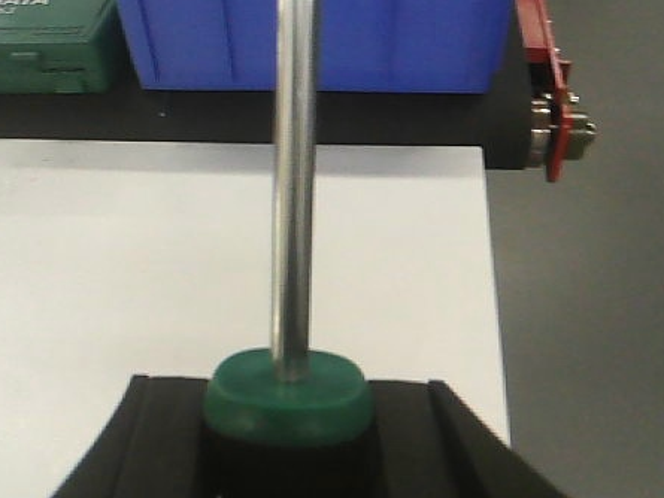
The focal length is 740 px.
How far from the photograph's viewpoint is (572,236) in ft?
6.294

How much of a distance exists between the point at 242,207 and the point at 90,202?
0.594ft

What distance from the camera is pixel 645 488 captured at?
1.402m

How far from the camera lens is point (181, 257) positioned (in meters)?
0.769

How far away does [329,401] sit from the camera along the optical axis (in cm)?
10.5

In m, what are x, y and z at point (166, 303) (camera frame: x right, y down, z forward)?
(-0.163, 0.054, 0.721)

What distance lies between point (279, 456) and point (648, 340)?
1.710m

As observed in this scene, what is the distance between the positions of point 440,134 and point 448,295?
0.853ft

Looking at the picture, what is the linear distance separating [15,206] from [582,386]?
3.919 feet

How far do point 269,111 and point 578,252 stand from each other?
1195mm

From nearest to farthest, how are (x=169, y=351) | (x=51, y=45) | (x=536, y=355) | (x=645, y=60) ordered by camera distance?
(x=169, y=351) < (x=51, y=45) < (x=536, y=355) < (x=645, y=60)

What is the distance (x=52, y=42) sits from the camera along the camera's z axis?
90.4cm

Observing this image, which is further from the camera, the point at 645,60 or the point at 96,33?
the point at 645,60

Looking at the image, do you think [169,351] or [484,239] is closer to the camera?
[169,351]

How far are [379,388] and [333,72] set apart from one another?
32.20 inches

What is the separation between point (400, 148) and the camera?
897 mm

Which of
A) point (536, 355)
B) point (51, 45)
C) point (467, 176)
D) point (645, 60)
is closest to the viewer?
point (467, 176)

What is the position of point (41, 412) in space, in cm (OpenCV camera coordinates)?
(-25.0, 14.1, 62.8)

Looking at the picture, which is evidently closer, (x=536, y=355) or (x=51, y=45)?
(x=51, y=45)

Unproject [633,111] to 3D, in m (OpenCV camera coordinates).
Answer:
(0.920, -0.424, 2.324)

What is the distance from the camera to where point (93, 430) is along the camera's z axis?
61.3 centimetres

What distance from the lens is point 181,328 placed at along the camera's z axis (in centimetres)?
69.5

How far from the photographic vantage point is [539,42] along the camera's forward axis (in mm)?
990
